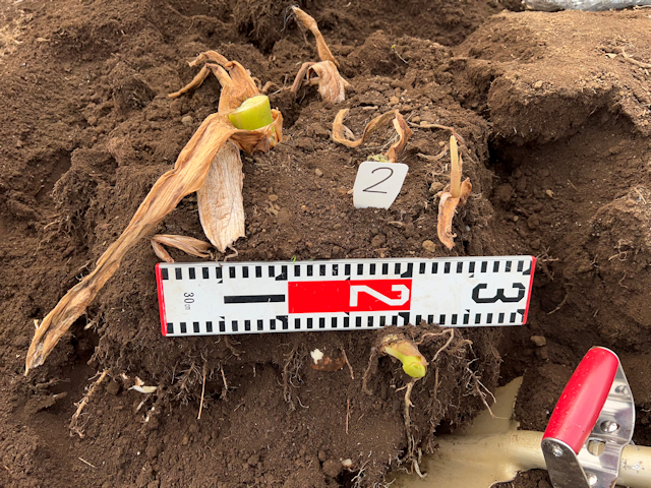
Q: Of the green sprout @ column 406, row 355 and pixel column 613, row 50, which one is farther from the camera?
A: Pixel column 613, row 50, it's more distant.
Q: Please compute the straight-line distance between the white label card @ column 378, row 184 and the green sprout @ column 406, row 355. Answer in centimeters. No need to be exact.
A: About 14 cm.
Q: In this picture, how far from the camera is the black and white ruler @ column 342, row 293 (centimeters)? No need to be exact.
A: The camera is 56 cm from the black and white ruler @ column 342, row 293.
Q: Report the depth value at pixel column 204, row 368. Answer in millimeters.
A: It's roughly 580 mm from the lens.
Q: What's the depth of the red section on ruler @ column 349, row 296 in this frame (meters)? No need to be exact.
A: 0.56 m or so.
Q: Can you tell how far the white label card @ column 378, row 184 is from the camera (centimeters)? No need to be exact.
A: Approximately 56 cm.
